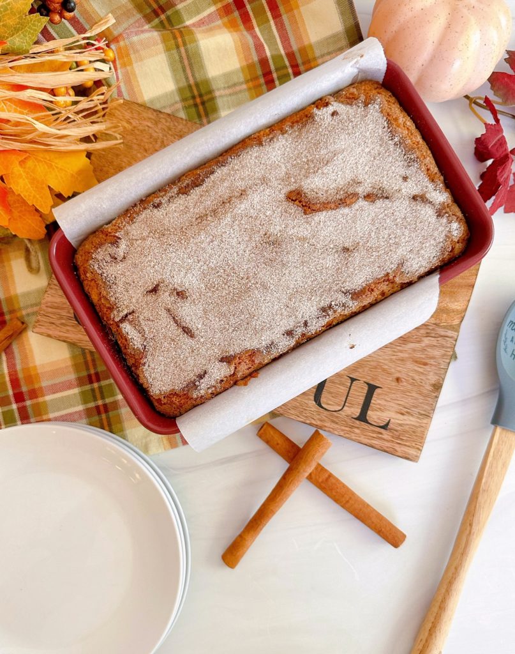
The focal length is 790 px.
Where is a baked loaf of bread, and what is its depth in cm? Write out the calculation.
Location: (271, 244)
Edges: (114, 336), (428, 153)
Apparent size = √((428 − 114)² + (336 − 153)²) = 363 px
Real size ≈ 22.1 cm
Distance = focal length × real size / apparent size = 790 × 22.1 / 363 = 48.1 cm
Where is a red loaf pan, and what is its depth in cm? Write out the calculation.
Location: (448, 271)
Edges: (92, 343), (461, 166)
Apparent size = √((461 − 92)² + (343 − 166)²) = 409 px
Real size ≈ 24.9 cm
Distance = focal length × real size / apparent size = 790 × 24.9 / 409 = 48.1 cm
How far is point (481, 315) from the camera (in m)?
0.567
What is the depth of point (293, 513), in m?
0.569
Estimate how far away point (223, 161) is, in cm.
49.1
